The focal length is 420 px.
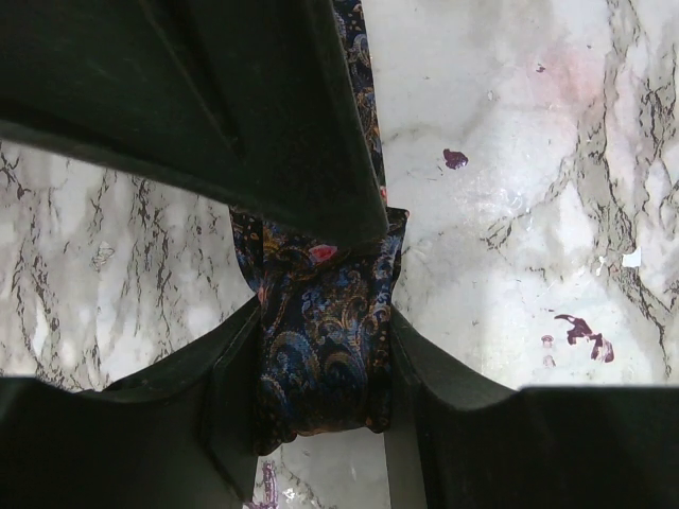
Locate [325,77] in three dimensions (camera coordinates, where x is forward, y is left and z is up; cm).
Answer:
(7.1, 0.3, 3.1)

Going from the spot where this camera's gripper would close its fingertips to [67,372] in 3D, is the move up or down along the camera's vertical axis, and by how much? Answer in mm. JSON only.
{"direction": "down", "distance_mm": 25}

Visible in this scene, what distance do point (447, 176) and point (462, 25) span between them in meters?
0.061

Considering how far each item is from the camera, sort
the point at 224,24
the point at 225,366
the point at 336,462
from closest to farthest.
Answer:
the point at 224,24 < the point at 225,366 < the point at 336,462

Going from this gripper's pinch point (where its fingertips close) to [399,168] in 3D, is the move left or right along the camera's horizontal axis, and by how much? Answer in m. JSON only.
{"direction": "right", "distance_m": 0.028}

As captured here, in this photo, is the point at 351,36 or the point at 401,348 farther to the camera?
the point at 351,36

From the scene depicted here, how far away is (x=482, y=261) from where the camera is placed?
6.16 inches

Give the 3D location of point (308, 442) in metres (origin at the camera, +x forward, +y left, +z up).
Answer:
(0.153, 0.013, -0.068)

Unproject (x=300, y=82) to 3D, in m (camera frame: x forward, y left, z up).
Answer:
(0.070, 0.007, 0.030)

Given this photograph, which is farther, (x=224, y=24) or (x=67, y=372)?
(x=67, y=372)

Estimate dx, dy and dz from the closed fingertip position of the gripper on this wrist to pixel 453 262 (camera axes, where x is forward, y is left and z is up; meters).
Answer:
(0.008, -0.048, 0.018)

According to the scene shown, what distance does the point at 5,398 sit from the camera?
3.3 cm

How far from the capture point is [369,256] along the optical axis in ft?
0.357

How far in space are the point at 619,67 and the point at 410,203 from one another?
9.8 centimetres

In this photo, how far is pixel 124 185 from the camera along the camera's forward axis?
0.163 metres

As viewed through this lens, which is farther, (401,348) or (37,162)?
(37,162)

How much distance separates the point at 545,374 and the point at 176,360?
0.130 meters

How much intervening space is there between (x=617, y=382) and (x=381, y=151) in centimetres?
12.3

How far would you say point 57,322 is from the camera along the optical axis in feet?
0.523

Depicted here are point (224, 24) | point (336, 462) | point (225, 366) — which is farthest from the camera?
point (336, 462)

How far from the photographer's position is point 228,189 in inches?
3.08

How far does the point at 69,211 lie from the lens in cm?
16.3

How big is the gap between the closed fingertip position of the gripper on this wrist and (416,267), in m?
0.039

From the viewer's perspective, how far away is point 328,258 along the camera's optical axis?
0.114m

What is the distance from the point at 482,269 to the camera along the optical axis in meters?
0.156

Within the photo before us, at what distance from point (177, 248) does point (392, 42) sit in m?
0.117

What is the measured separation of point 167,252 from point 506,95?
145 millimetres
